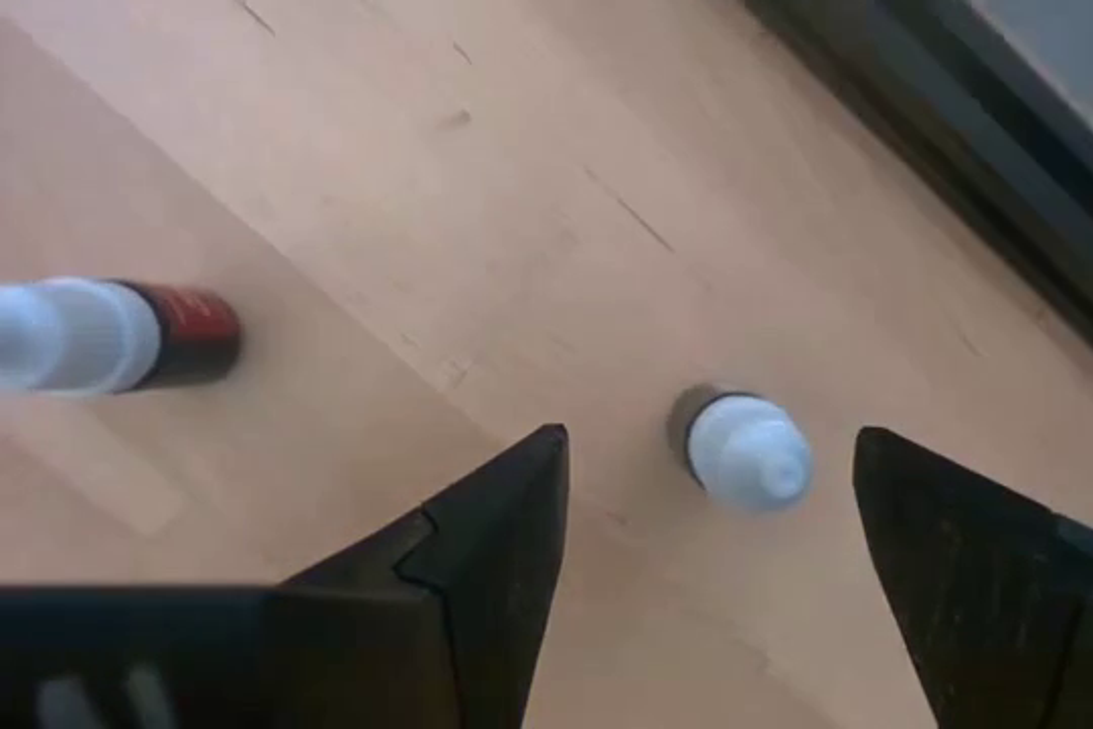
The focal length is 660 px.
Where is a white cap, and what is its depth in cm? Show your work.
Pixel: (77, 322)
Opposite edges: (79, 278), (79, 393)
Size in pixels = 393 - 278 = 115 px
Actual size ≈ 1.7 cm
Depth = focal length × actual size / size in pixels = 660 × 1.7 / 115 = 9.8 cm
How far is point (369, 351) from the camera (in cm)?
12.6
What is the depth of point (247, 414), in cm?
12.4
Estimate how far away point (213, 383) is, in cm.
12.3
